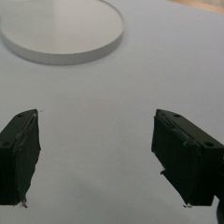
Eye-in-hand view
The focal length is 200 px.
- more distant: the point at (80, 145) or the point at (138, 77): the point at (138, 77)
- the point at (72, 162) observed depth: 16 centimetres
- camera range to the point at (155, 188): 16 centimetres
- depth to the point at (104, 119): 19 centimetres
